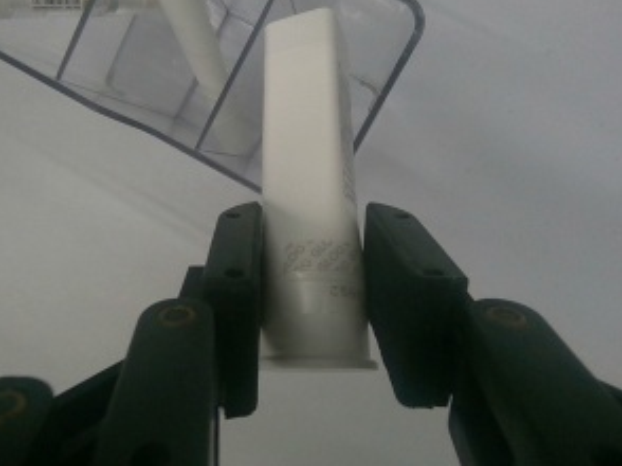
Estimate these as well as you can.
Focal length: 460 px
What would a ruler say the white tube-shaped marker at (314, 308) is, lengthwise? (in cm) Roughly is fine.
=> ~7 centimeters.
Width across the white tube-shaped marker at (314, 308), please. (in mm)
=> ~17 millimeters.
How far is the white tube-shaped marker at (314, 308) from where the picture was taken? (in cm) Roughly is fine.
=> ~9 centimeters.
